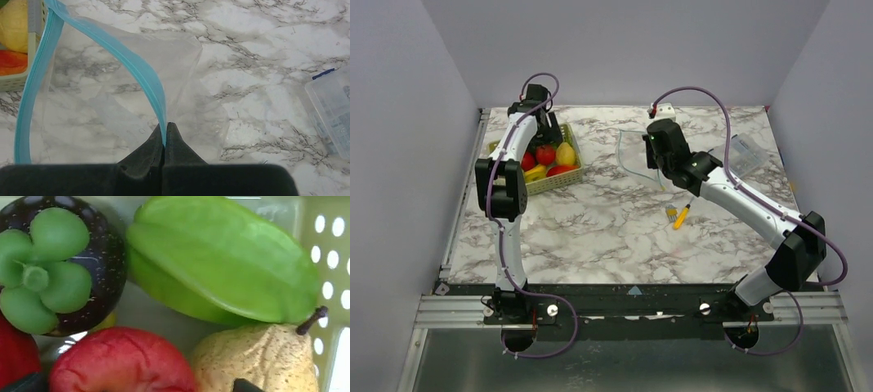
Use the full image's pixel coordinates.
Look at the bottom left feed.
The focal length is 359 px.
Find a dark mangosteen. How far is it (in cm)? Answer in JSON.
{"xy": [53, 259], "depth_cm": 13.7}
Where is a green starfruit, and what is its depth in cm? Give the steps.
Pixel: (221, 255)
Edges: (199, 319), (247, 209)
Size in pixels = √((247 - 199)² + (319 - 209)²) = 120 px
True size ≈ 5.4 cm
Distance from the camera = focal length · true size / size in pixels = 359 · 5.4 / 120 = 16.2 cm
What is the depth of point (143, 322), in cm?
20.8
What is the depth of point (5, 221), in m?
0.144
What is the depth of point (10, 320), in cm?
14.7
